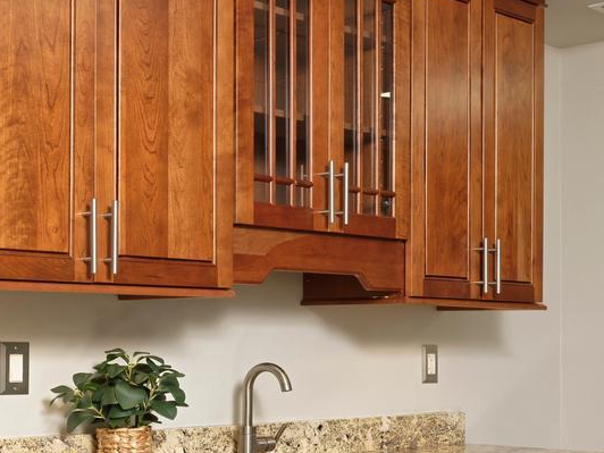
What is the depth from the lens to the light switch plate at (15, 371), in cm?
288.0
